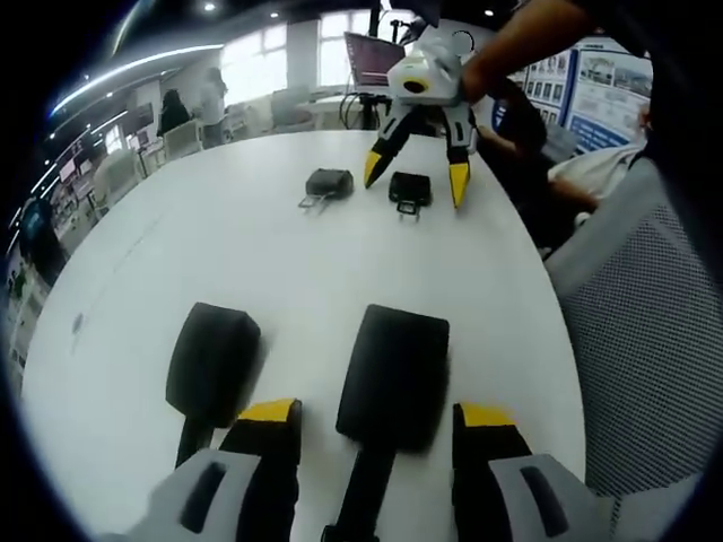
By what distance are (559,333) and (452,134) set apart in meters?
0.24

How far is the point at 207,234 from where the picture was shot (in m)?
0.23

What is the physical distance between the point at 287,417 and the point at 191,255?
0.738 feet

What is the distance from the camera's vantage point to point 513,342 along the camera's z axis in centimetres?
15.3

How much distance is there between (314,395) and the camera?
129 millimetres

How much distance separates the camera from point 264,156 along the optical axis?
0.43 m

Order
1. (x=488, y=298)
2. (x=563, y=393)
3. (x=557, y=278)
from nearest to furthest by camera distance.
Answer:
(x=563, y=393), (x=488, y=298), (x=557, y=278)

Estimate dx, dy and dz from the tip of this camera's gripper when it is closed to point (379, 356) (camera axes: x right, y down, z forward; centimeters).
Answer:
(0.0, -2.6, 0.1)

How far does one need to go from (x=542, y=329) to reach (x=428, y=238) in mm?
137

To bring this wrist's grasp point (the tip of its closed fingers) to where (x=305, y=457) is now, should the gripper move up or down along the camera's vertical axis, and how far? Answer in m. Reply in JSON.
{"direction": "down", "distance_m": 0.032}

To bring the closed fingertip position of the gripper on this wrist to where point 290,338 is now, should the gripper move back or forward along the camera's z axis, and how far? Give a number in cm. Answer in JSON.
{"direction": "forward", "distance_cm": 3.8}

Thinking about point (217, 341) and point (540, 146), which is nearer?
point (217, 341)

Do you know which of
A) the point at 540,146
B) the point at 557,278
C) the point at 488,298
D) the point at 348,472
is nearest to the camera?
the point at 348,472

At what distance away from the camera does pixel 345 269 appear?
0.20 metres

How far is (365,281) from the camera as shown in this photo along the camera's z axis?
0.19 metres

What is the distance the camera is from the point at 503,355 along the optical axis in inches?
5.77

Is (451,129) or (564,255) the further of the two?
(451,129)

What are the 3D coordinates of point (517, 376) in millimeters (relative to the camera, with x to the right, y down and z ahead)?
(100, 58, 135)

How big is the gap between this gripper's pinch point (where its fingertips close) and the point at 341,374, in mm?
33

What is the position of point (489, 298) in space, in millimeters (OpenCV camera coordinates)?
(96, 6, 180)

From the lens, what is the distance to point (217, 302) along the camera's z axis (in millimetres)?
170

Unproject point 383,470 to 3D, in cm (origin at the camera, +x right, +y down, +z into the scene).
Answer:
(0.6, 8.9, 9.6)

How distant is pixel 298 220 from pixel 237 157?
41.1 centimetres

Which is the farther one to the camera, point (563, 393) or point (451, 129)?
point (451, 129)

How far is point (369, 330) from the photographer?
126 mm

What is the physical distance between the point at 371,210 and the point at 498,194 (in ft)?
0.71

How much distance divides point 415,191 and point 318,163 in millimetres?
217
